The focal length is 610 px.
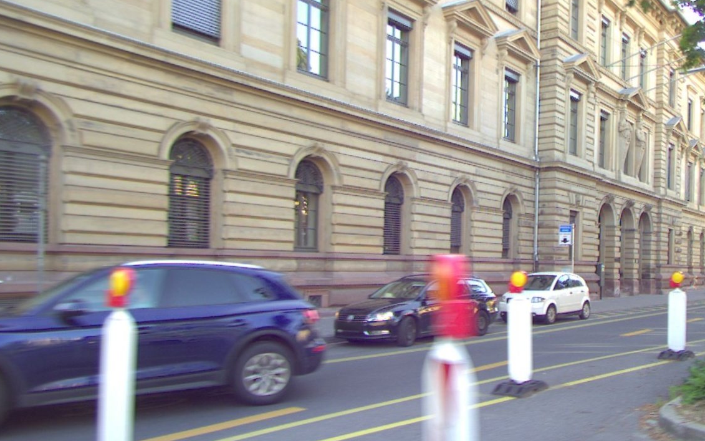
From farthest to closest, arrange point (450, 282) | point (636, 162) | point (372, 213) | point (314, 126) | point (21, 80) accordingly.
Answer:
point (636, 162), point (372, 213), point (314, 126), point (21, 80), point (450, 282)

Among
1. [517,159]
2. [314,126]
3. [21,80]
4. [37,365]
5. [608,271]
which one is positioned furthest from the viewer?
[608,271]

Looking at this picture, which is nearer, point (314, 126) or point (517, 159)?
point (314, 126)

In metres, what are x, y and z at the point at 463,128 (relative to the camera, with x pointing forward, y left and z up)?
(22.12, -4.04, 3.22)

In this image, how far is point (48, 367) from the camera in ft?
21.0

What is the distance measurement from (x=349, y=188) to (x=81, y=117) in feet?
23.5

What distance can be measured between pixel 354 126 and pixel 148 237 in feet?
22.5

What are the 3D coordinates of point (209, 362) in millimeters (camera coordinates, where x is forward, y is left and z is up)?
(7053, 1559, -1512)

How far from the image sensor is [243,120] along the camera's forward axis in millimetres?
15629

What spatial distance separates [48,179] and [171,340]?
7460 millimetres

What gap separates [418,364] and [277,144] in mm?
8657

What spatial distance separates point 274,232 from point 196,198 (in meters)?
2.05

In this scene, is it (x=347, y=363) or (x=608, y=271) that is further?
(x=608, y=271)

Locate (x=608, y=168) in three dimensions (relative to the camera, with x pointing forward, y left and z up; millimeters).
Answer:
(30365, -13178, 2675)

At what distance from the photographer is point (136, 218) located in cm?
1370

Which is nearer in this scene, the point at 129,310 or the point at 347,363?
the point at 129,310

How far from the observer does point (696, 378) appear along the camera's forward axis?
606 cm

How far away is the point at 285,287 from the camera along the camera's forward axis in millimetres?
7636

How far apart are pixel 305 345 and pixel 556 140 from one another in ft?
68.3

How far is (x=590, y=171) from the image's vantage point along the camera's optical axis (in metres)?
27.7

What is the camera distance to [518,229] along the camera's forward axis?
24826mm

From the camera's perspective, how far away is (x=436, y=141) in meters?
20.9

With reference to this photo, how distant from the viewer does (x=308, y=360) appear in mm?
7704
